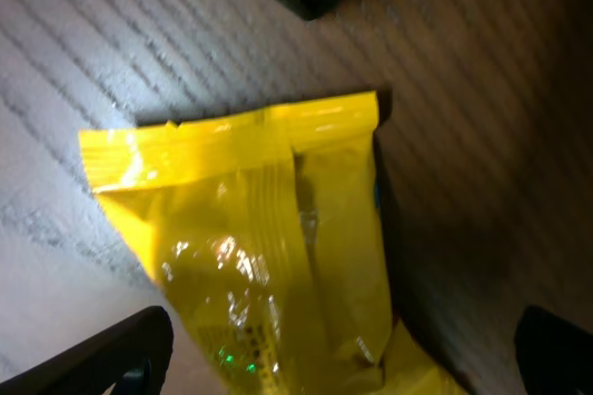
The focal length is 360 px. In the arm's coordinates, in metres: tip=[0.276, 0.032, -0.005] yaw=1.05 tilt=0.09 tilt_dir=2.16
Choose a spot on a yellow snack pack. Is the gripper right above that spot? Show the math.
Yellow snack pack: at (234, 194)
Spot straight below the gripper: (334, 299)
Error right in the picture ≈ -0.024 m
Error up in the picture ≈ 0.036 m
Picture right, in the arm's axes = (cos(yaw), sin(yaw)) = (cos(1.05), sin(1.05)) = (0.498, 0.867)
Picture up, in the arm's axes = (-sin(yaw), cos(yaw)) = (-0.867, 0.498)
Move = error right * picture right + error up * picture up = -0.024 * (0.498, 0.867) + 0.036 * (-0.867, 0.498) = (-0.043, -0.003) m
New position = tip + move = (0.276, 0.032) + (-0.043, -0.003) = (0.233, 0.029) m
Distance to move = sqrt((-0.043)^2 + (-0.003)^2) = 0.043 m
Lined up (within 0.02 m)? 0.043 >= 0.02, so no
